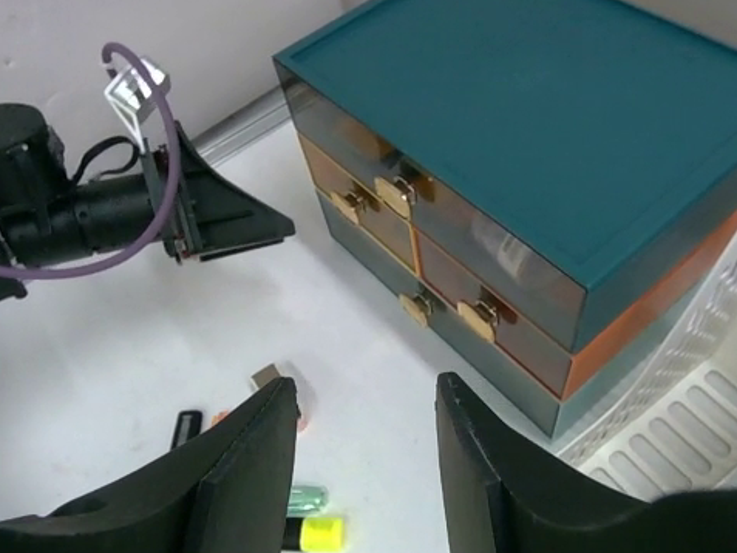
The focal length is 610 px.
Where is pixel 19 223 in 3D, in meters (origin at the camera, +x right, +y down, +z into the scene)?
(-0.251, -0.038, 0.447)

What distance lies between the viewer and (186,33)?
816mm

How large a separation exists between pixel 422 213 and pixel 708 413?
30.0 centimetres

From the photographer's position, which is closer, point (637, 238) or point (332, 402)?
point (637, 238)

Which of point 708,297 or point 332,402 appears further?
point 332,402

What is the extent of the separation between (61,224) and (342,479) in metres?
0.302

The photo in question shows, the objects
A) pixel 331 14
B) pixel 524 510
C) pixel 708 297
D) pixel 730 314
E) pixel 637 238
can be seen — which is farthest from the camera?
pixel 331 14

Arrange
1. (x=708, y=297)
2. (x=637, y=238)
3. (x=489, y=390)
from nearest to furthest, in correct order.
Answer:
(x=637, y=238), (x=708, y=297), (x=489, y=390)

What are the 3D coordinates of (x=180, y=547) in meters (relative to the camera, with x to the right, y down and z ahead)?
(-0.021, 0.030, 0.066)

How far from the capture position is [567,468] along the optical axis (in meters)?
0.086

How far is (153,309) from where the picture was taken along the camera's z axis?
670 mm

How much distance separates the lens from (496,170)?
392 mm

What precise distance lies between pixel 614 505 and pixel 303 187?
69.9cm

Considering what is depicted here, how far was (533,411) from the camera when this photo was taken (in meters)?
0.503

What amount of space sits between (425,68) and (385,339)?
257 mm

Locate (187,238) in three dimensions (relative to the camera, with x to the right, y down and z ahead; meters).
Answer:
(-0.132, -0.027, 0.453)

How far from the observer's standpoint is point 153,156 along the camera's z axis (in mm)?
470

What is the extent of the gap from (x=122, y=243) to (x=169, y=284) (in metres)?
0.218

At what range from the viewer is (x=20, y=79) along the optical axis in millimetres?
722

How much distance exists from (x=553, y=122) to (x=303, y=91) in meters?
0.201

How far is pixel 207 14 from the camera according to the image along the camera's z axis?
2.688 ft

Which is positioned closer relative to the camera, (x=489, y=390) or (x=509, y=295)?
(x=509, y=295)

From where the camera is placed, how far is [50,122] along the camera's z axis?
773mm
